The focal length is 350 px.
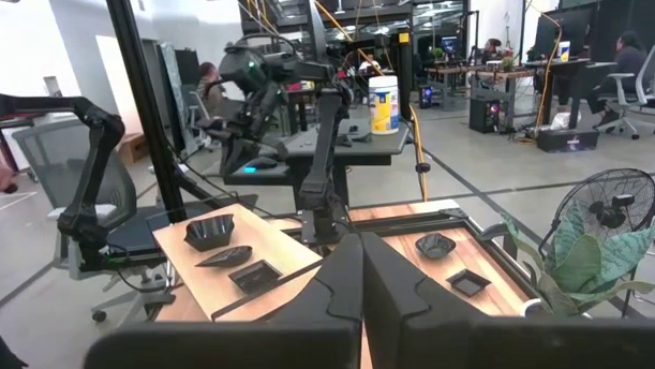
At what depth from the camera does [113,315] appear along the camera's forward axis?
6.440 feet

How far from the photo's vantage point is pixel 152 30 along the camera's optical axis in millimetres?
5444

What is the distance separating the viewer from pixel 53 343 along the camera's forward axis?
1806mm

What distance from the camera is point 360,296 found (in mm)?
69

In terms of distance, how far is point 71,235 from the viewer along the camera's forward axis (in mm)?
838

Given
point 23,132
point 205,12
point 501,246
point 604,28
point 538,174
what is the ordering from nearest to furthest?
point 501,246
point 23,132
point 538,174
point 604,28
point 205,12

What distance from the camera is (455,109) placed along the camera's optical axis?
661.3cm

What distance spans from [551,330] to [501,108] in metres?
5.593

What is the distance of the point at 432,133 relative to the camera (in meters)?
5.384

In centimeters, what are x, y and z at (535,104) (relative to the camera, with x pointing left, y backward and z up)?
(-280.7, -466.6, 107.6)

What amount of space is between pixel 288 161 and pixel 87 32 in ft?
16.716

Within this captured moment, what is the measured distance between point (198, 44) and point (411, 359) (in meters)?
6.233

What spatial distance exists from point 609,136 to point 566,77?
947 millimetres

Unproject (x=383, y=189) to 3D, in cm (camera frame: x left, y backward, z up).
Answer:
(-54.5, -339.9, -4.9)

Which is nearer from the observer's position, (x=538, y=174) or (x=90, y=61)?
(x=538, y=174)

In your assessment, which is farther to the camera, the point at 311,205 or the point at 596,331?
the point at 311,205

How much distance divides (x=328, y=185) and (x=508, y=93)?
15.738 ft

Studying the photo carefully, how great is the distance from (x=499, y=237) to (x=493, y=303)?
8.79 inches

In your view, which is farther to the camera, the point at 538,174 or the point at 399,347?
the point at 538,174

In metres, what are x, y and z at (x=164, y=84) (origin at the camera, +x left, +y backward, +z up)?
(2.462, -5.247, 1.514)

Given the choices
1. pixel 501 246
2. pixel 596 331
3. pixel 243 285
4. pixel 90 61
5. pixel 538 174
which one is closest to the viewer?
pixel 596 331

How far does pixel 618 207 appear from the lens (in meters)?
1.886

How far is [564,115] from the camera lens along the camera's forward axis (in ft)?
13.750
